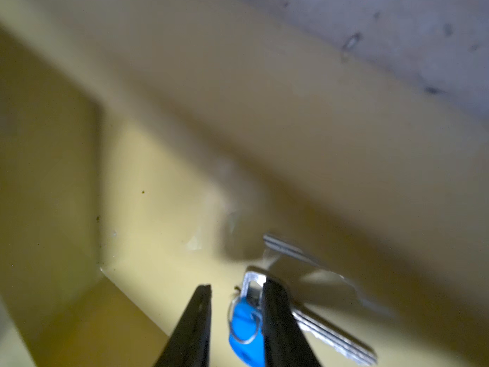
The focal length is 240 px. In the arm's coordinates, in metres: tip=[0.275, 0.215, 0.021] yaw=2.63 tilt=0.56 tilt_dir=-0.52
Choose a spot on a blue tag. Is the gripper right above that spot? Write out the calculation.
Blue tag: at (246, 320)
Spot straight below the gripper: (240, 282)
Offset right in the image ≈ 0.005 m
Offset up in the image ≈ -0.012 m
Image right, in the arm's axes = (cos(yaw), sin(yaw)) = (cos(2.63), sin(2.63)) = (-0.872, 0.490)
Image up, in the arm's axes = (-sin(yaw), cos(yaw)) = (-0.490, -0.872)
Move = offset right × image right + offset up × image up = 0.005 × (-0.872, 0.490) + (-0.012) × (-0.490, -0.872) = (0.002, 0.013) m
New position = tip + move = (0.275, 0.215) + (0.002, 0.013) = (0.277, 0.228) m
Distance to move = √(0.002² + 0.013²) = 0.013 m
Lined up (within 0.02 m)? 0.013 < 0.02, so yes
